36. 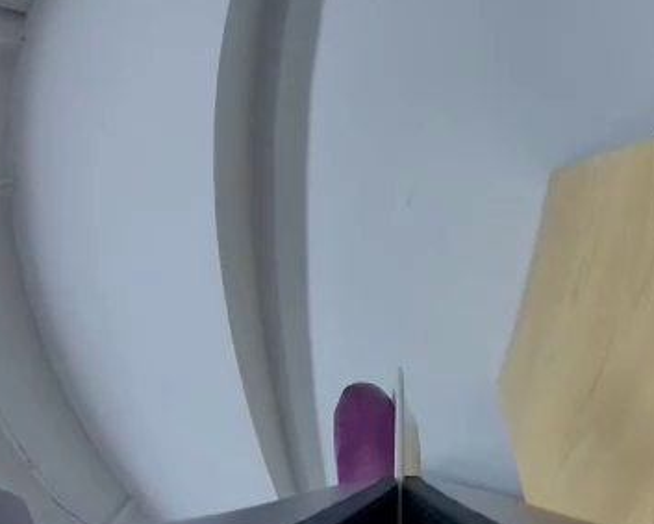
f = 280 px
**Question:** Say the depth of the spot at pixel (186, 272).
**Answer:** Looks like 787 millimeters.

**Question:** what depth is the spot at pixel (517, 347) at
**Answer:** Its depth is about 570 millimeters.

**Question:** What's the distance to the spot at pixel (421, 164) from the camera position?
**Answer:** It's roughly 667 millimeters from the lens.

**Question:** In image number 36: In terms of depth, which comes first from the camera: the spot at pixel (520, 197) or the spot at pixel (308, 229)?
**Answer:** The spot at pixel (520, 197), by the look of it.

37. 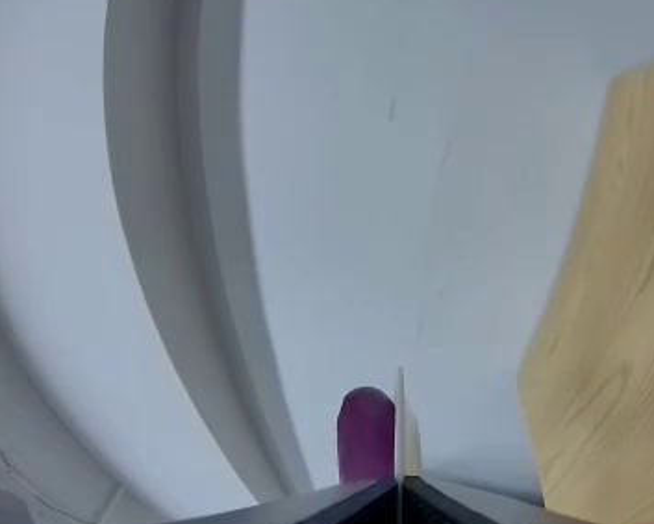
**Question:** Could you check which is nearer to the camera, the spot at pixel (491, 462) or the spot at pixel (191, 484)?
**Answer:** It's the spot at pixel (491, 462).

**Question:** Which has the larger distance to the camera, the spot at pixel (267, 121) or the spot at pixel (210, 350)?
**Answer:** That's the spot at pixel (210, 350).

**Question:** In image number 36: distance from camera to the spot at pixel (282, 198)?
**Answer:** 829 millimeters, roughly.

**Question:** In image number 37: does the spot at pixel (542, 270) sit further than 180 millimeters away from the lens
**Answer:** Yes

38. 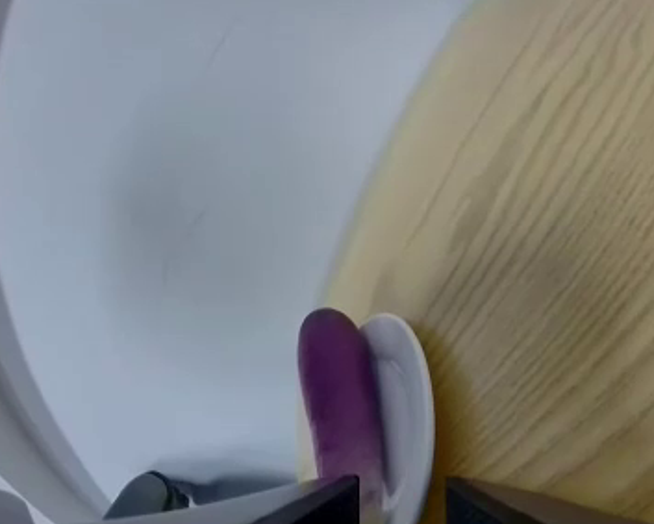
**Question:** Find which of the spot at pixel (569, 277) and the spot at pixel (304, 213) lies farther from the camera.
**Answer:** The spot at pixel (304, 213), I'd say.

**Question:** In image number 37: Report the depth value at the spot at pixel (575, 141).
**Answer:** About 334 millimeters from the camera.

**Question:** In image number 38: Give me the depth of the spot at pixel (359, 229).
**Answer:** Maybe 336 millimeters.

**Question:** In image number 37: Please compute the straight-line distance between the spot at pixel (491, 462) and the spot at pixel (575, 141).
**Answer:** About 852 millimeters apart.

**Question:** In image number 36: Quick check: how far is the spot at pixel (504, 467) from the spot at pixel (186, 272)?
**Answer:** Approximately 1248 millimeters.

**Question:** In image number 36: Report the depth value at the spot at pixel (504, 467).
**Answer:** 690 millimeters, roughly.

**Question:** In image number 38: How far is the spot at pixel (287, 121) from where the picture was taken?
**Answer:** 358 millimeters or so.

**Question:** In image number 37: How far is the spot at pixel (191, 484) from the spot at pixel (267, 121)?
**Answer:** The distance is about 1370 millimeters.

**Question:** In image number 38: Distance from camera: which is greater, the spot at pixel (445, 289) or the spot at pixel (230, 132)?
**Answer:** I'd go with the spot at pixel (230, 132).

